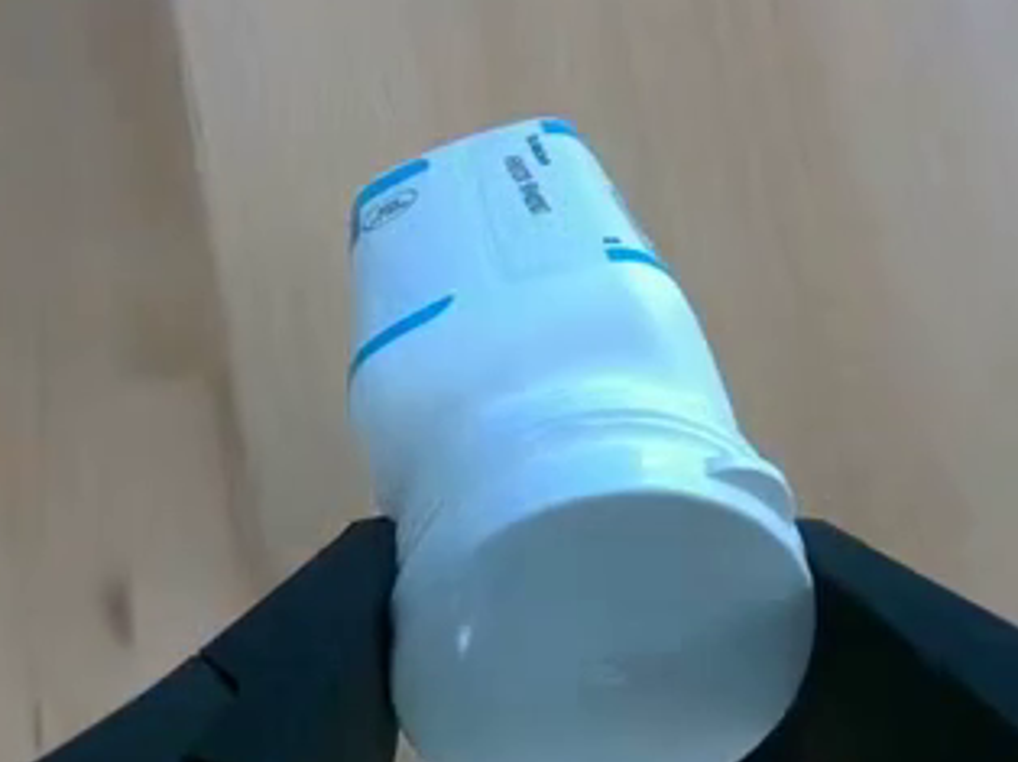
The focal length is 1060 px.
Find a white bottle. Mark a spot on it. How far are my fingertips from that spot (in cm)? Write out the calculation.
Where the fingertips would meet: at (619, 582), depth ≈ 10.9 cm
White bottle: at (607, 582), depth ≈ 8.9 cm
Ahead = object depth − fingertip depth = 8.9 − 10.9 = -2.0 cm
Right of the fingertips ≈ -0.3 cm
Down from the fingertips ≈ -0.3 cm
Straight-line distance = √(ahead² + right² + down²) = √((-2.0)² + (-0.3)² + (-0.3)²) = 2.0 cm
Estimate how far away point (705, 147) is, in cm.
19.2
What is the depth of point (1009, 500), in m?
0.181
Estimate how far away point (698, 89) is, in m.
0.194
